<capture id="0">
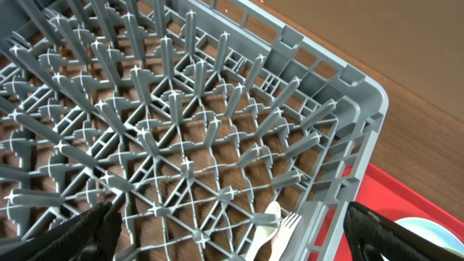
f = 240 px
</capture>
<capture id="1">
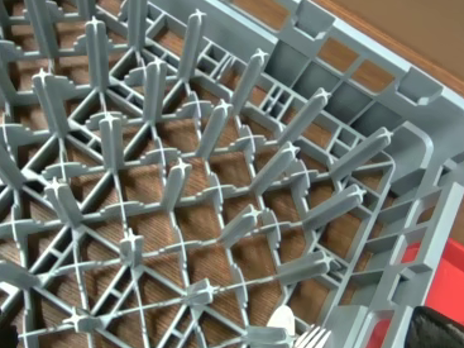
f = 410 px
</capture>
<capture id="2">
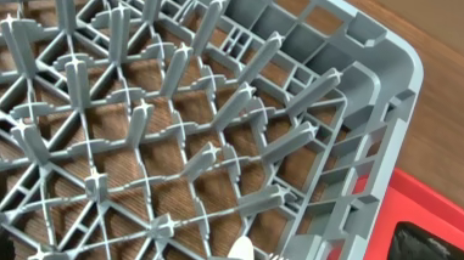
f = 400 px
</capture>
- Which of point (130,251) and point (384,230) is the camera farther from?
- point (384,230)
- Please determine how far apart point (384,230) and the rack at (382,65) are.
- ~14.9 cm
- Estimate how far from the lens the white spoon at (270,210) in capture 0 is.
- ~30.2 cm
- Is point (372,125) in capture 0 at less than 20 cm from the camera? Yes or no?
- no
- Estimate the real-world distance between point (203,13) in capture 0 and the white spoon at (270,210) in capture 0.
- ~30.0 cm
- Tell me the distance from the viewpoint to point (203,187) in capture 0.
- ~30.5 cm
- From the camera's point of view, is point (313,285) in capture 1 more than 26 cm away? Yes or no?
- yes
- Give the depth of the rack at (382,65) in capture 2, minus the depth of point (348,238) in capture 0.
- 25.7 cm
